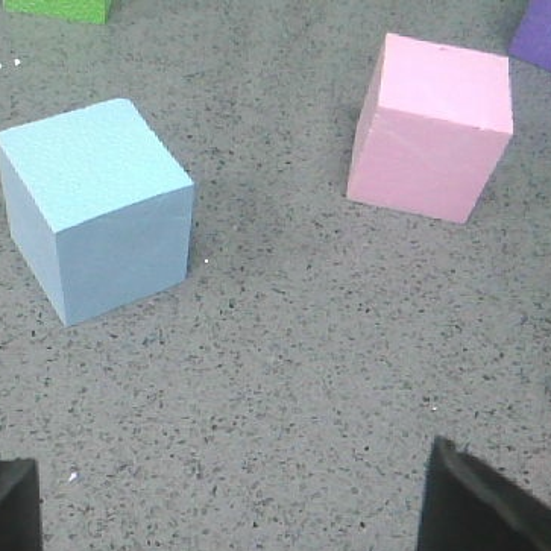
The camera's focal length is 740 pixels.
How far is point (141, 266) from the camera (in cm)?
31.6
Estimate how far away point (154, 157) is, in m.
0.300
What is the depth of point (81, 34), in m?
0.443
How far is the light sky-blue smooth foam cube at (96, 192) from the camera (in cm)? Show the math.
Real span ~ 8.2 cm
Edge pixels: (70, 113), (133, 300)
Span in the image = sqrt((133 - 70)**2 + (300 - 113)**2) = 197 px
Distance from the camera = focal length * real span / span in the image = 740 * 8.2 / 197 = 30.8 cm
